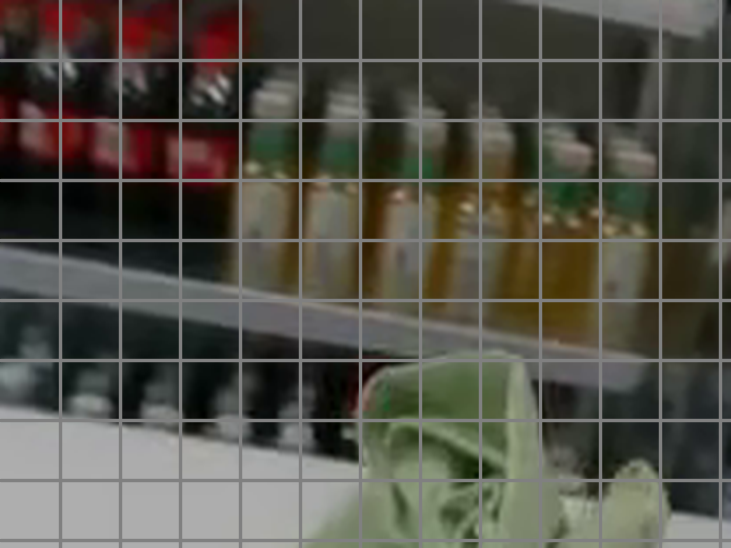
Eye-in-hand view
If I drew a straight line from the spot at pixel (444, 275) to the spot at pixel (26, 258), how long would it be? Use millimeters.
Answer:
The spot at pixel (26, 258) lies at a distance from the spot at pixel (444, 275) of about 405 millimetres.
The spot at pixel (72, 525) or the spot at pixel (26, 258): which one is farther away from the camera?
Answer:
Comparing how far the spot at pixel (72, 525) and the spot at pixel (26, 258) are from the camera, the farther is the spot at pixel (26, 258).
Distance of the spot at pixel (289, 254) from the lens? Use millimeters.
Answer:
The camera sees the spot at pixel (289, 254) at a depth of 1171 millimetres.
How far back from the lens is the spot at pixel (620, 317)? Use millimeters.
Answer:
From the look of it, the spot at pixel (620, 317) is 1171 millimetres from the camera.
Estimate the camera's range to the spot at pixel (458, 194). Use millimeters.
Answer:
Measured from the camera, the spot at pixel (458, 194) is 1163 millimetres away.
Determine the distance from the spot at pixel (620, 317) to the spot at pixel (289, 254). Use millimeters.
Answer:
Measured point to point, the spot at pixel (620, 317) and the spot at pixel (289, 254) are 340 millimetres apart.
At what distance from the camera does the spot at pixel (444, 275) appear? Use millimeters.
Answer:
The range from the camera to the spot at pixel (444, 275) is 1171 millimetres.
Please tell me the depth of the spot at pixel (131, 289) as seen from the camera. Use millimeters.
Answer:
Looking through the camera, the spot at pixel (131, 289) is about 1148 millimetres away.
